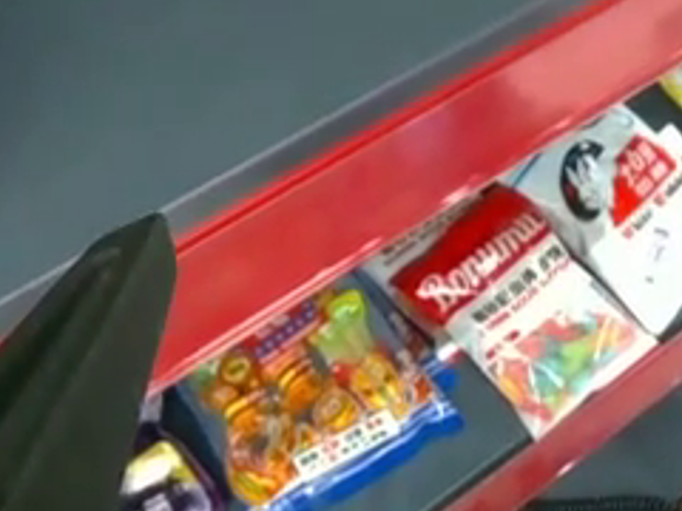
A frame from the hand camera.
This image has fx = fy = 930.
I'd like the distance from the camera to pixel x=220, y=282. Measure in millimetres. Reply in plain English.
Measured from the camera, pixel x=220, y=282 is 299 millimetres away.
I'd like the distance from the camera to pixel x=12, y=100. Measure in millimetres. Reply in plain English.
Measured from the camera, pixel x=12, y=100 is 334 millimetres away.
I'd like the distance from the camera to pixel x=132, y=75. Measure in millimetres. Reply in plain English.
Measured from the camera, pixel x=132, y=75 is 332 millimetres away.
I'd like the distance from the camera to pixel x=490, y=52. Measure in millimetres. Reply in plain English.
Measured from the camera, pixel x=490, y=52 is 318 millimetres away.
I'd like the distance from the camera to pixel x=112, y=69. Measure in millimetres. Reply in plain English.
Measured from the camera, pixel x=112, y=69 is 336 millimetres away.
